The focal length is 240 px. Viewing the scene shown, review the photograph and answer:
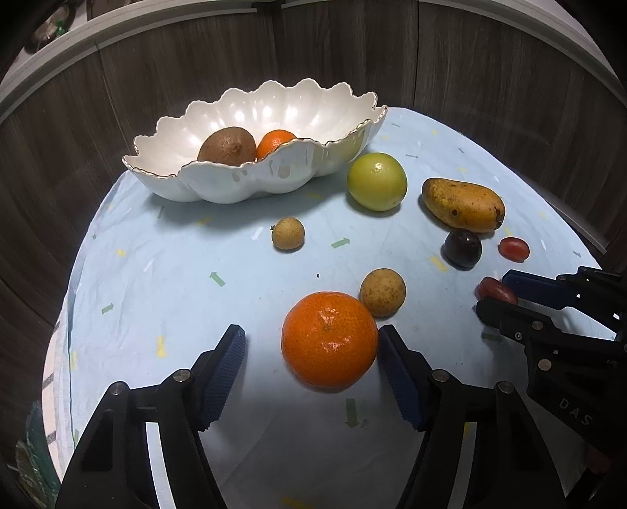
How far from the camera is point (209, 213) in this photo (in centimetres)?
20.0

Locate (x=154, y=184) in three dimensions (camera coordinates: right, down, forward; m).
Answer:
(-0.117, -0.061, 0.146)

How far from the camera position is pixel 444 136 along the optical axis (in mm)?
287

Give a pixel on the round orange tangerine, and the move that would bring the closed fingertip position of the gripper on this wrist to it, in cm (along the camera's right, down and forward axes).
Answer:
[330,340], offset (0.8, -0.5, -3.8)

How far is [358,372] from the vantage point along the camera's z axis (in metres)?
0.096

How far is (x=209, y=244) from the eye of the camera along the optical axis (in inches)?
6.91

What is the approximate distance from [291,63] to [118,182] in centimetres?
51.1

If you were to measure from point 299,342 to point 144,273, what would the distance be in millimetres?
146

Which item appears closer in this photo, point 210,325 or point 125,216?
point 210,325

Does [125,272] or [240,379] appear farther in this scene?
[125,272]

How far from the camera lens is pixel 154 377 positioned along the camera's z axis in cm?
11.0

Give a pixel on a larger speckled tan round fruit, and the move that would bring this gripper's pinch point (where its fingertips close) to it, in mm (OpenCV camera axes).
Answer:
(383, 292), offset (38, -21, -10)

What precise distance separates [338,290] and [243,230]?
0.090 m

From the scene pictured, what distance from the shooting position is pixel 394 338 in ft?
0.328

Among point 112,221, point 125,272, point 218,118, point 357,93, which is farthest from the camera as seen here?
point 357,93

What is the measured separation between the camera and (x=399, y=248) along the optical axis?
0.536ft

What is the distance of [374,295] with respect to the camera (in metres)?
0.122

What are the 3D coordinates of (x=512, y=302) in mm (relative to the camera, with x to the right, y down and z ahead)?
(128, 23, 111)

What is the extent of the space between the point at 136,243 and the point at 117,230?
5.0 centimetres
